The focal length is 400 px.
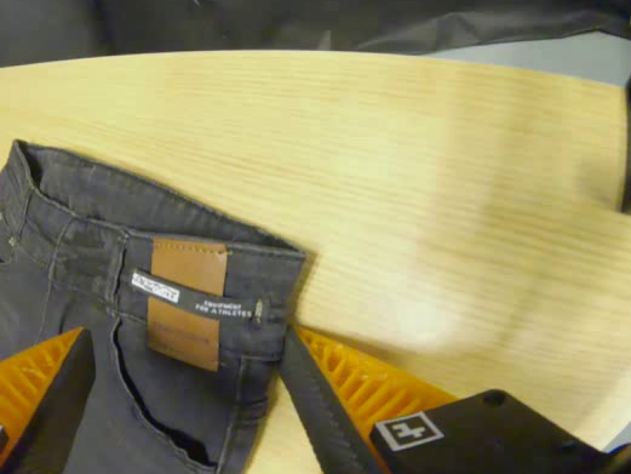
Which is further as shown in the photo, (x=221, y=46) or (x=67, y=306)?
(x=221, y=46)

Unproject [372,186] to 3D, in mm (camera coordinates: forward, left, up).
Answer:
(161, -24, 23)

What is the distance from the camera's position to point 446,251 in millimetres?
148

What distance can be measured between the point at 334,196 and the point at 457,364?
0.095 metres

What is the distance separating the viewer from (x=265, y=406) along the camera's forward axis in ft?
0.518

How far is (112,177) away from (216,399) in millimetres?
149

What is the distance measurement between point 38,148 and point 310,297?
228 mm

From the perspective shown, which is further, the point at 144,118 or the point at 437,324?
the point at 144,118

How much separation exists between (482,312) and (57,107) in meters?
0.348

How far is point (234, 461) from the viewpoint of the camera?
0.156m

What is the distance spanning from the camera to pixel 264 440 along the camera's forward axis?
158 millimetres

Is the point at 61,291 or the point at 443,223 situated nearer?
the point at 443,223

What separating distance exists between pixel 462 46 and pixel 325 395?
3.087 ft

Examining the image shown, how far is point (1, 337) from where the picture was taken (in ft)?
0.743

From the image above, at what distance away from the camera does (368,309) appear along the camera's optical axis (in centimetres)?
15.5

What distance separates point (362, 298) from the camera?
0.515ft

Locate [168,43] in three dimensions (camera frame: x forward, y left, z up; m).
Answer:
(0.661, 0.281, 0.453)

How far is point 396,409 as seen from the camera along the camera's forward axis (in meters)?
0.101

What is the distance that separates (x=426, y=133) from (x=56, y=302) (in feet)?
0.778

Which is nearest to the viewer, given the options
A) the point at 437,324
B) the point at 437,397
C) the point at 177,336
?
the point at 437,397

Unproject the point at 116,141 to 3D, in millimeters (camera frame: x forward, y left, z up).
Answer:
(219, 127, 70)

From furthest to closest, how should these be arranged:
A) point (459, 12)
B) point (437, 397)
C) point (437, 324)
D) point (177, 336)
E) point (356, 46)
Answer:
point (356, 46), point (459, 12), point (177, 336), point (437, 324), point (437, 397)

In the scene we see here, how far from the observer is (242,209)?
0.588 ft
